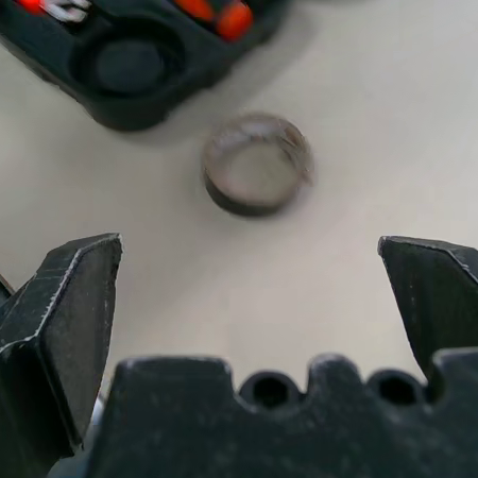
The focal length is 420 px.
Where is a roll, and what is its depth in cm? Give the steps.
Location: (256, 164)
Edges: (209, 194), (301, 133)
Apparent size = √((301 − 209)² + (194 − 133)²) = 110 px
Real size ≈ 5.8 cm
Depth = focal length × real size / apparent size = 420 × 5.8 / 110 = 22.1 cm
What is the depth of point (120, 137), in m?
0.22
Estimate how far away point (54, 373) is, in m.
0.06
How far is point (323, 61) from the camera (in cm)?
24.5
